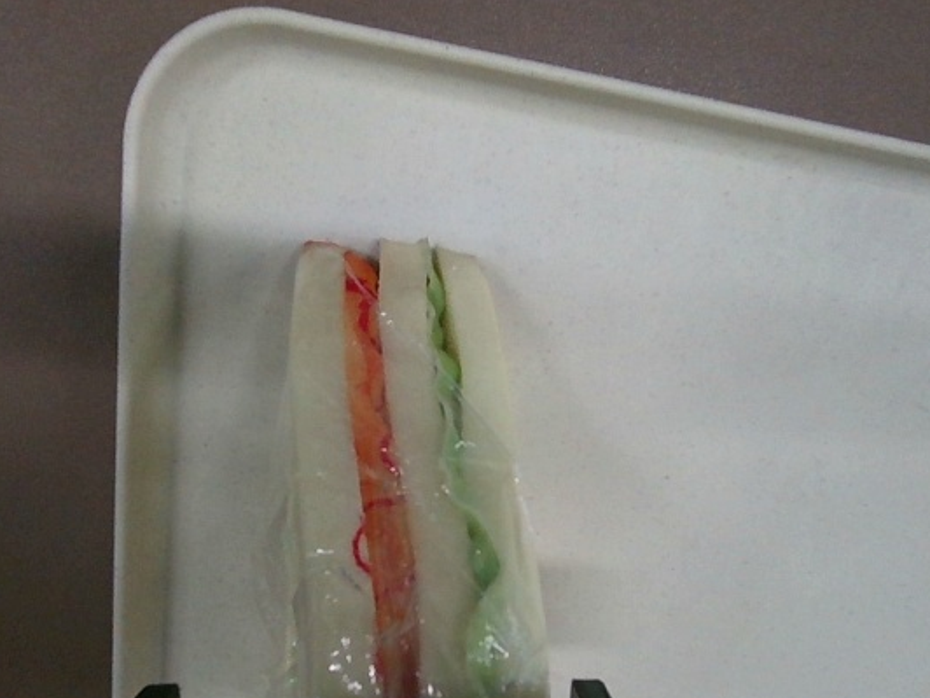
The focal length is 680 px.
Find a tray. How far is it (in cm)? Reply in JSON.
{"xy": [747, 347], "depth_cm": 19.6}
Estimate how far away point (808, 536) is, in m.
0.215
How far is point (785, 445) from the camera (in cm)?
20.5
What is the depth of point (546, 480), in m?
0.203
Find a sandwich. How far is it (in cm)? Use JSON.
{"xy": [406, 557], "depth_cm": 12.9}
